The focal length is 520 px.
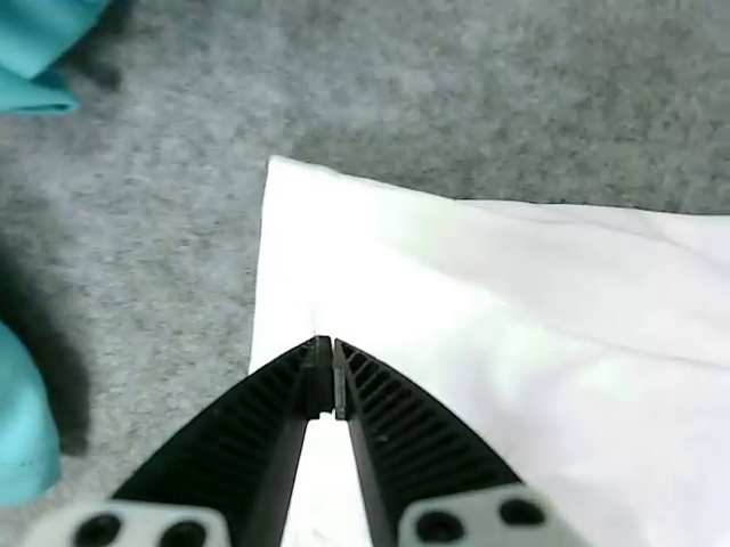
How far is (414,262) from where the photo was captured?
6.65 inches

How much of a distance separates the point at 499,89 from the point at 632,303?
3.36 inches

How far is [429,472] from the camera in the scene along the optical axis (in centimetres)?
8.5

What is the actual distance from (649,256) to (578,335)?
34 mm

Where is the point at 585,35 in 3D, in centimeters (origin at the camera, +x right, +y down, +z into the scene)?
(6.4, -6.3, 14.2)

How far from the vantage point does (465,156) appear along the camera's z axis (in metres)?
0.15

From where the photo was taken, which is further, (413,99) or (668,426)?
(668,426)

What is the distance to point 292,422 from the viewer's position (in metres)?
0.10

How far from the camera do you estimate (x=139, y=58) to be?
5.72 inches

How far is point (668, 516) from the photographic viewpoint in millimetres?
207

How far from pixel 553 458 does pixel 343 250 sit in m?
0.12

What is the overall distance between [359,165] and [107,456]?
14.8cm

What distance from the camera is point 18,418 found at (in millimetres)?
166

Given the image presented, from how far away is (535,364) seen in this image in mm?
182

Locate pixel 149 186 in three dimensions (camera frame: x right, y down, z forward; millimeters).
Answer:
(-61, -25, 159)

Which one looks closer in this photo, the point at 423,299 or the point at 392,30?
the point at 392,30

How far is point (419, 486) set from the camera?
0.08 meters

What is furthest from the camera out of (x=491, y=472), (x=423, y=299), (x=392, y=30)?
(x=423, y=299)

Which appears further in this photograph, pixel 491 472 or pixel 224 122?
pixel 224 122

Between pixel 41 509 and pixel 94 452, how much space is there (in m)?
0.04

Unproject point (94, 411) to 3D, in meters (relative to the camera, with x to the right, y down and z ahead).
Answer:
(-0.095, 0.053, 0.192)

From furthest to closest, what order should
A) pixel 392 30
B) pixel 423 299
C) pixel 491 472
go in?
pixel 423 299
pixel 392 30
pixel 491 472

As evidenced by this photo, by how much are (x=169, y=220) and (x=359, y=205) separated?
0.06m
